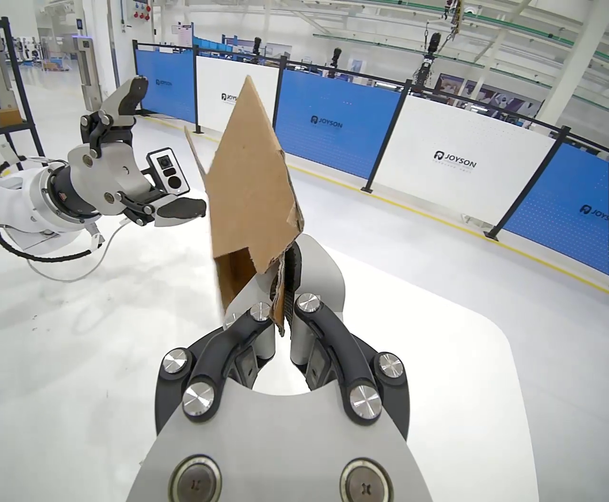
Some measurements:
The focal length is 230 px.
For this image, determine the depth of the surface at 301,117.
260 cm or so.
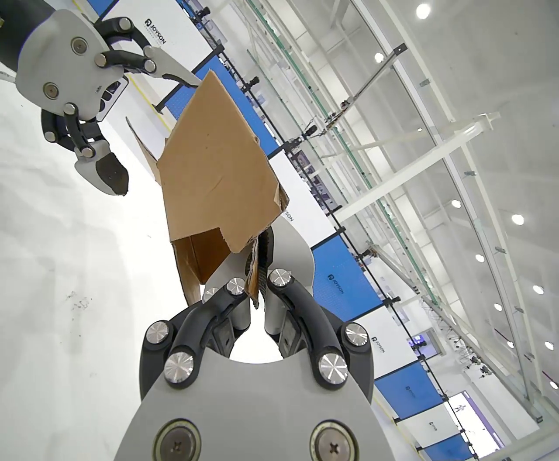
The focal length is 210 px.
For this image, determine the depth of the surface at 250,215.
10 cm or so.
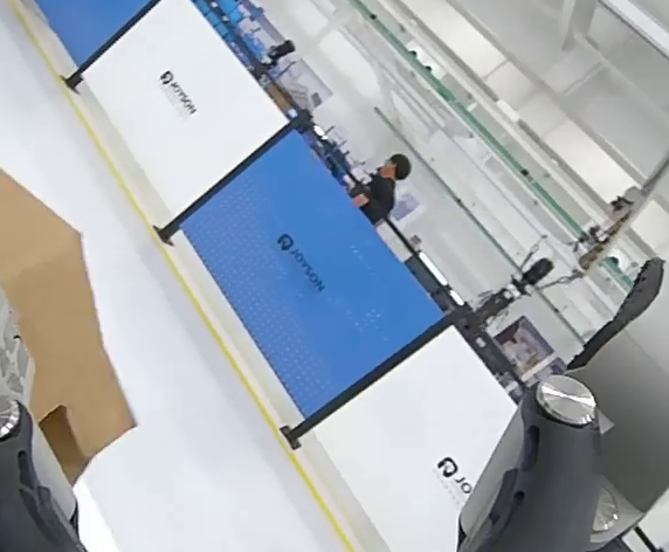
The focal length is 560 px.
For this image, determine the depth of the surface at 158,243.
297 cm or so.
